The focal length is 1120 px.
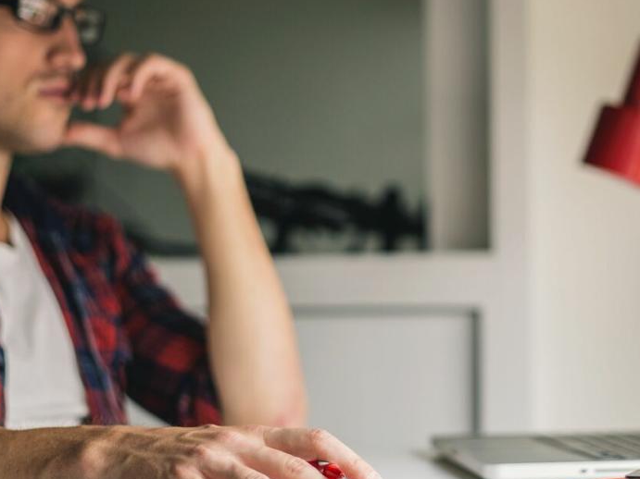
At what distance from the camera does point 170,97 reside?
1.75 metres

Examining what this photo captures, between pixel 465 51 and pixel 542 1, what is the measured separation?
6.2 inches

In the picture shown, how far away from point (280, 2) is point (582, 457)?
4.09 ft

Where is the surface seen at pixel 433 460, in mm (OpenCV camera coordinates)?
(121, 237, 1193)

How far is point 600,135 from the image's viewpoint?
150cm

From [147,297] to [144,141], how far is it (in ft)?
0.79

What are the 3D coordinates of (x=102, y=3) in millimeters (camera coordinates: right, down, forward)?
(-411, -448, 2159)

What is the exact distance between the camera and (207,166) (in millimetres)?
1686

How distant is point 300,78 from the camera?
2.04 metres

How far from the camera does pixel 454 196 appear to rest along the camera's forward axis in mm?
1964

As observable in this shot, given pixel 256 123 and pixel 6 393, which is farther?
pixel 256 123

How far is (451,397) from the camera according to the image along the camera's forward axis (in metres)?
1.88

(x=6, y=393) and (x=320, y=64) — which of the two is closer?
(x=6, y=393)

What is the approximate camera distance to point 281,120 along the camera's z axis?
205 cm

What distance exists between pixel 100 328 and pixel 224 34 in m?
0.67

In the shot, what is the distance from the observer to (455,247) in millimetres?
1966

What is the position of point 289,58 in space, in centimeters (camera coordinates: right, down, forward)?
(-5, -33, 205)

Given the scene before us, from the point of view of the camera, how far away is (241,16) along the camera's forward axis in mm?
2083

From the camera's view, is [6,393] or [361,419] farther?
[361,419]

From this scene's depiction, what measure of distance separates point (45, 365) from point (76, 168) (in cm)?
69

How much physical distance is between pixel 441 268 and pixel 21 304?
68 centimetres
